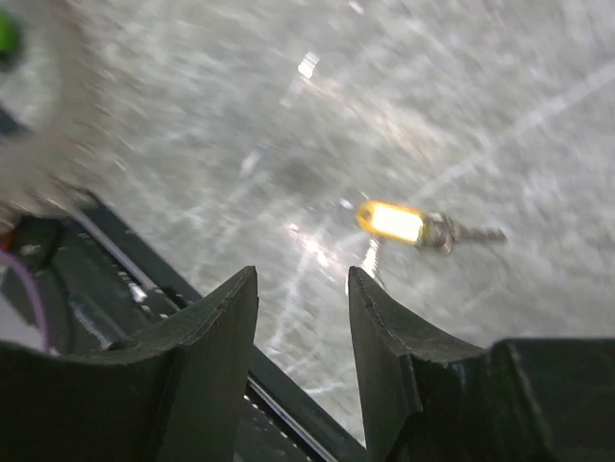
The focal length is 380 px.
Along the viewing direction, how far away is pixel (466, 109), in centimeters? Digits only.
24.3
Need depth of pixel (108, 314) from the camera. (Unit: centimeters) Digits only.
35.7
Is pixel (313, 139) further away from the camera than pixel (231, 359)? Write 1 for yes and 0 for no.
1
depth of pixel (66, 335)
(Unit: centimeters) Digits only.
37.1
